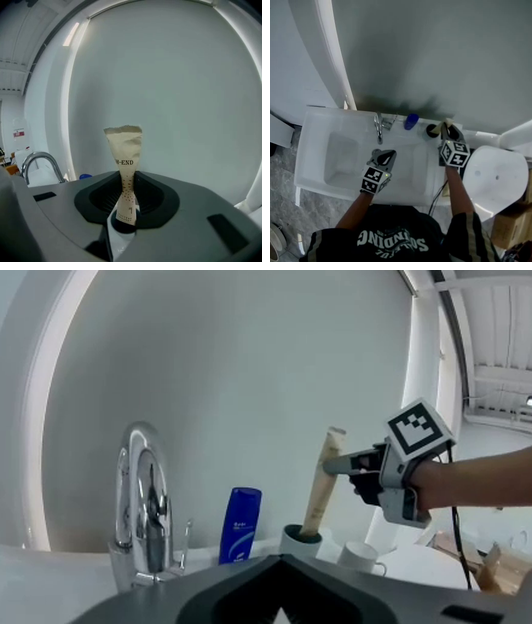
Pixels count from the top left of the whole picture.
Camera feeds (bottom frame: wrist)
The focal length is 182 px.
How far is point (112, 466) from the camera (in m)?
0.298
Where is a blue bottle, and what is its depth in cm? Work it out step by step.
Pixel: (242, 526)
Edge pixels: (224, 523), (255, 530)
Span in the image = √((255 - 224)² + (530 - 523)²) = 32 px
True span ≈ 4.9 cm
Distance from the camera = focal length · true span / span in the image = 182 · 4.9 / 32 = 27.9 cm
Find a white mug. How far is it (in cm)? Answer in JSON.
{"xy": [364, 556], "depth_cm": 36.3}
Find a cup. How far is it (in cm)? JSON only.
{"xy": [300, 545], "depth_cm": 31.1}
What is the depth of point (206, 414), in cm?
39.0
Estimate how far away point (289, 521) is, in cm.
63.6
